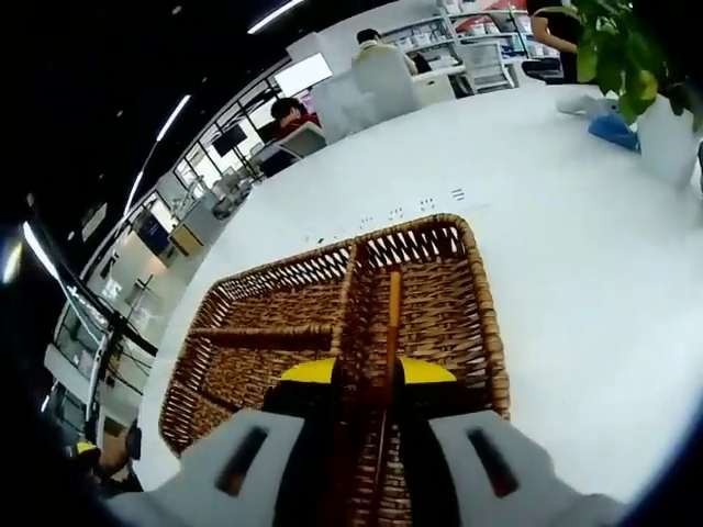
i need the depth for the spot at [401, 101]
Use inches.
30.4 in
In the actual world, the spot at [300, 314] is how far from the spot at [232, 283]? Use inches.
5.1 in
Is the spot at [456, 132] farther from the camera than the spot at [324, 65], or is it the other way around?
the spot at [324, 65]
